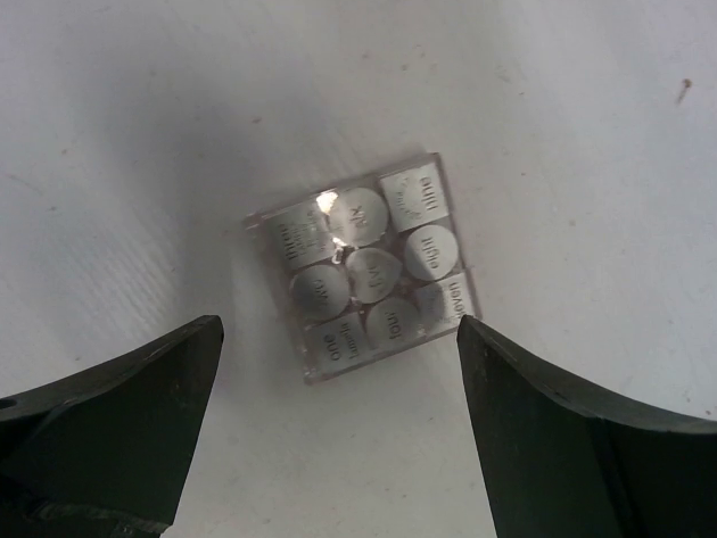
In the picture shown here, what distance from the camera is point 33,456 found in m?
0.063

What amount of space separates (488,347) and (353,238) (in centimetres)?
6.3

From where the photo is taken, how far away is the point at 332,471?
183mm

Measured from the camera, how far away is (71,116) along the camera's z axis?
13.8 cm

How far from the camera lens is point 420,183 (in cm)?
16.1

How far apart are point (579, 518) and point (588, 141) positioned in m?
0.145

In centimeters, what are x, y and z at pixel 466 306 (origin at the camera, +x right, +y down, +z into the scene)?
(4.3, 1.5, 17.7)

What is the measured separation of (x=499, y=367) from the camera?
107 millimetres

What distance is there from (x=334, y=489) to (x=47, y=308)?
12.9 centimetres

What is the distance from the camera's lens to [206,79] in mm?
143

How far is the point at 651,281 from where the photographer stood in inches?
7.52

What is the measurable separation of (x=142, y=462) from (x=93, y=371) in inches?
0.89

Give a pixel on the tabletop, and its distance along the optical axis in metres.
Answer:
(585, 99), 0.167 metres

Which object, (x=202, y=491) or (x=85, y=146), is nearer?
(x=85, y=146)

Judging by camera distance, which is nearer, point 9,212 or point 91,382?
point 91,382

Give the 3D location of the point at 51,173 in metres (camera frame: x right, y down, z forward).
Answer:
(-0.097, -0.030, 0.140)

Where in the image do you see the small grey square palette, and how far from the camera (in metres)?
[363, 270], 0.158 metres

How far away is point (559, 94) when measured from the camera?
165 mm

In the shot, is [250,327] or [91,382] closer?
[91,382]
